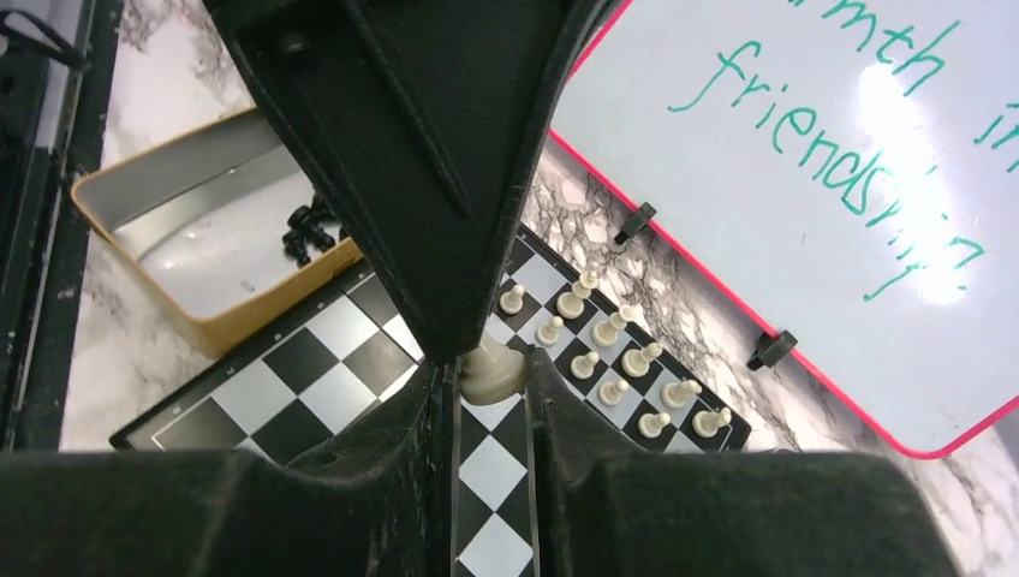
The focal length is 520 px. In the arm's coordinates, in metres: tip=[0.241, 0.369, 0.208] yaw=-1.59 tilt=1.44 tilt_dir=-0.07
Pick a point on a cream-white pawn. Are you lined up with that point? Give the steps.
Cream-white pawn: pixel (638, 357)
Spot straight below the gripper: (494, 357)
Error right in the image: about 0.152 m
Error up in the image: about 0.092 m
Image right, in the arm's axes = (cos(yaw), sin(yaw)) = (cos(-1.59), sin(-1.59)) = (-0.019, -1.000)
Image up, in the arm's axes = (-sin(yaw), cos(yaw)) = (1.000, -0.019)
Move = error right * image right + error up * image up = 0.152 * (-0.019, -1.000) + 0.092 * (1.000, -0.019) = (0.089, -0.154) m
New position = tip + move = (0.241, 0.369) + (0.089, -0.154) = (0.330, 0.215) m
Length of the move = sqrt(0.089^2 + (-0.154)^2) = 0.178 m
Lined up (within 0.02 m)? 0.178 >= 0.02, so no
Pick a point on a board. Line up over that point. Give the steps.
Board: pixel (327, 363)
Spot straight below the gripper: (494, 357)
Error right in the image: about -0.052 m
Error up in the image: about 0.066 m
Image right, in the arm's axes = (cos(yaw), sin(yaw)) = (cos(-1.59), sin(-1.59)) = (-0.019, -1.000)
Image up, in the arm's axes = (-sin(yaw), cos(yaw)) = (1.000, -0.019)
Move = error right * image right + error up * image up = -0.052 * (-0.019, -1.000) + 0.066 * (1.000, -0.019) = (0.067, 0.051) m
New position = tip + move = (0.241, 0.369) + (0.067, 0.051) = (0.308, 0.420) m
Length of the move = sqrt(0.067^2 + 0.051^2) = 0.084 m
Lined up before moving (within 0.02 m)? 0.084 >= 0.02, so no
